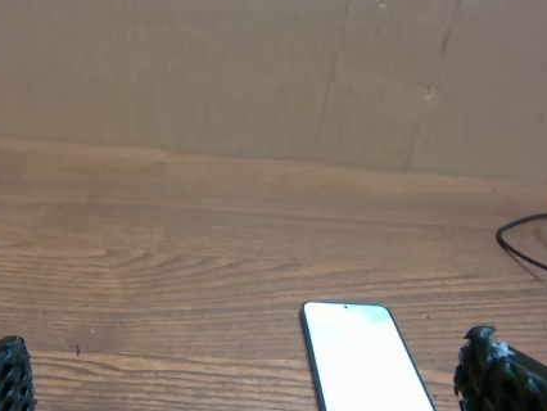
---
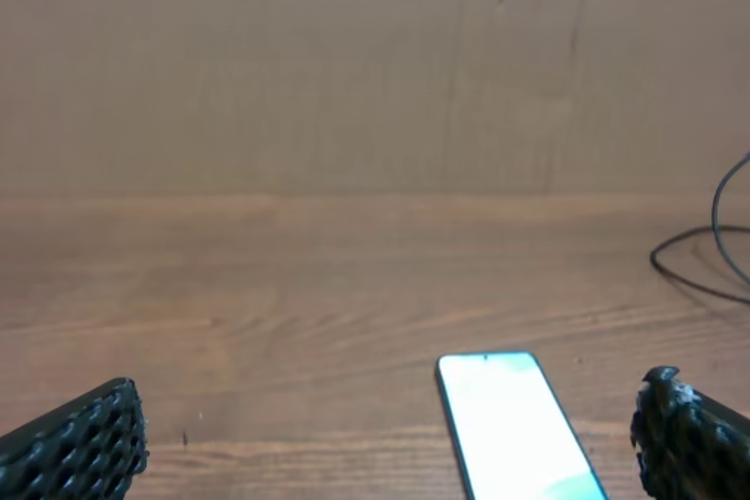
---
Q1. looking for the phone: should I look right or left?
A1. Right.

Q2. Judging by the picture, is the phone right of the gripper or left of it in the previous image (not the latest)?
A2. Right.

